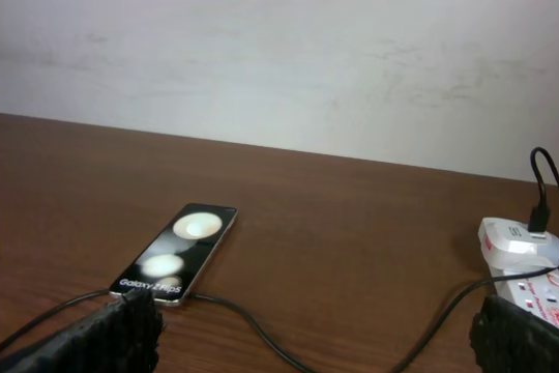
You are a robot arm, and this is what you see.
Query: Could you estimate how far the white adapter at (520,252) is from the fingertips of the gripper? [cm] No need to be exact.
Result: 30 centimeters
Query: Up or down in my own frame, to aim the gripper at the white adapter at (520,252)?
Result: down
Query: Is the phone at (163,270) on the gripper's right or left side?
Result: left
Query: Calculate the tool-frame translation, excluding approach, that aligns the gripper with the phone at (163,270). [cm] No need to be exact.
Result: left 16 centimeters, then down 14 centimeters
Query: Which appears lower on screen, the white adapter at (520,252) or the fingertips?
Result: the fingertips
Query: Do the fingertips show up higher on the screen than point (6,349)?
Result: yes
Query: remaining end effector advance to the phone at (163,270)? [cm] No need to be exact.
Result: 19 centimeters
